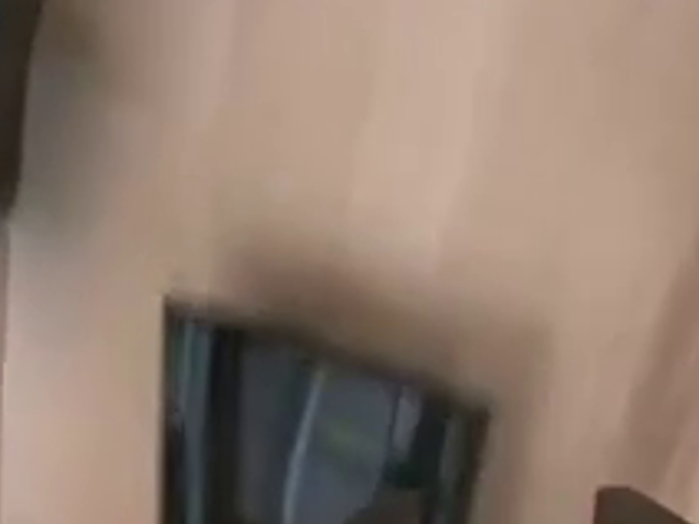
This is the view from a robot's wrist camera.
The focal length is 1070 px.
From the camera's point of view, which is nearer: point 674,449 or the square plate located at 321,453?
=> Point 674,449
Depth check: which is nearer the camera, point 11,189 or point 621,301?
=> Point 621,301
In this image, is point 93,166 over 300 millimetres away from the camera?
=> No
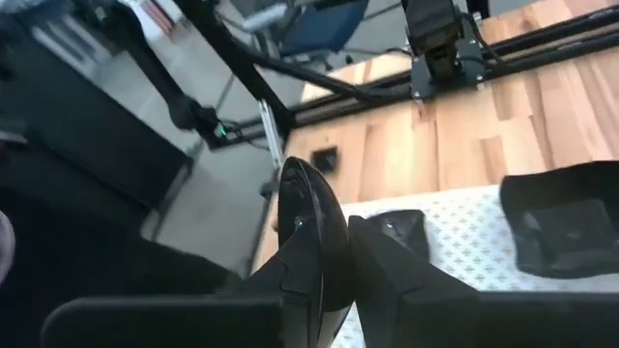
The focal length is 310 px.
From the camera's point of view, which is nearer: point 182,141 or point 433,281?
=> Point 433,281
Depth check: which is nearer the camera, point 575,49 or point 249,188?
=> Point 575,49
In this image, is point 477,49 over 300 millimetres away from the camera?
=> Yes
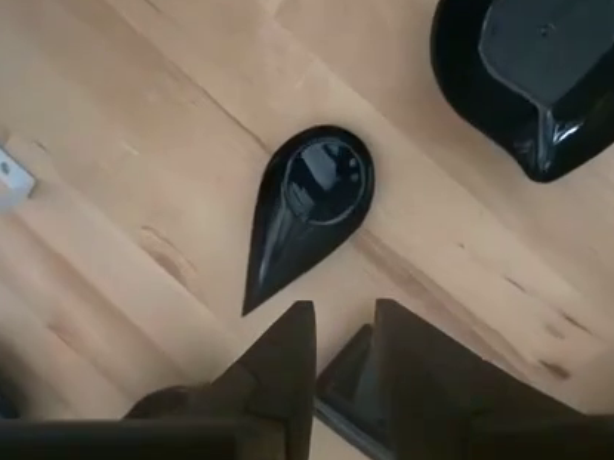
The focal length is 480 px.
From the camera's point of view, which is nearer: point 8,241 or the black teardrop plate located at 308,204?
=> The black teardrop plate located at 308,204
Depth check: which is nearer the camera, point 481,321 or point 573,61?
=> Point 573,61
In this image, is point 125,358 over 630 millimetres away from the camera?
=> No
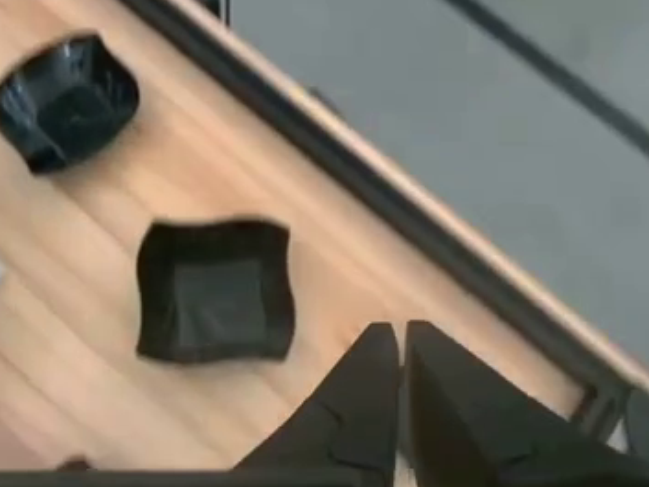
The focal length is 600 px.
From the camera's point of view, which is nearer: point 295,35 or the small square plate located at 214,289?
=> The small square plate located at 214,289
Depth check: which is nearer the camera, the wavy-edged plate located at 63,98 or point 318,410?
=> Point 318,410
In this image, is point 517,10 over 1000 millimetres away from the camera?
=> Yes
